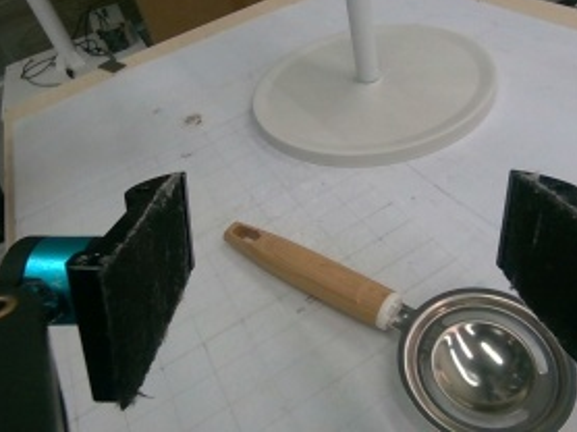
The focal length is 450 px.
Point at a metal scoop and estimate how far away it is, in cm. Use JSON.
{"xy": [486, 366], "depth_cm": 19.4}
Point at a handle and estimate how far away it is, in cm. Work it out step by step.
Pixel: (351, 291)
Edges: (302, 289), (319, 256)
Span in pixels = sqrt((319 - 302)**2 + (289 - 256)**2) = 37 px
Real span ~ 2.0 cm
Depth = focal length * real span / span in pixels = 450 * 2.0 / 37 = 24.3 cm
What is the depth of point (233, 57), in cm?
51.3
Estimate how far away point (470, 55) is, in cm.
38.7
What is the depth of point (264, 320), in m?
0.247
